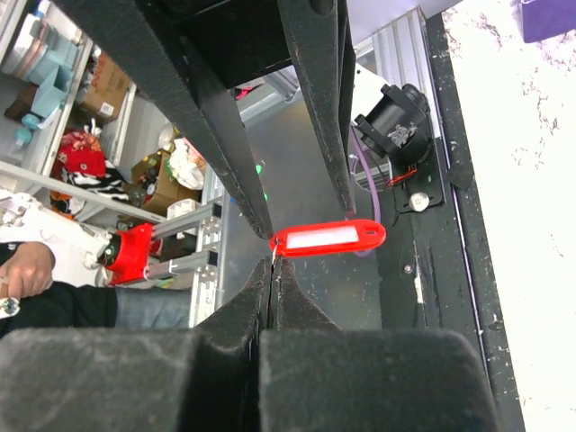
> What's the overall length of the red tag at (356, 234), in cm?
~4.9 cm
